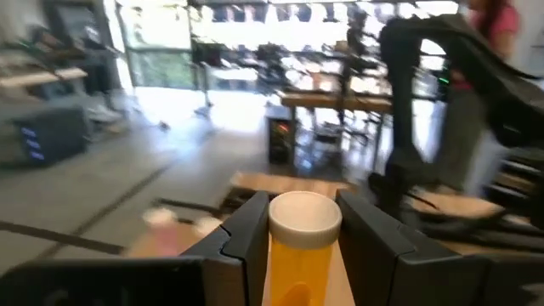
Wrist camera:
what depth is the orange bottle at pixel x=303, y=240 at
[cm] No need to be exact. about 9 cm
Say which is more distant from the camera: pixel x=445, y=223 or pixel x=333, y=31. pixel x=333, y=31
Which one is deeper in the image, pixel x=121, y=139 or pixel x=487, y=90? pixel x=121, y=139
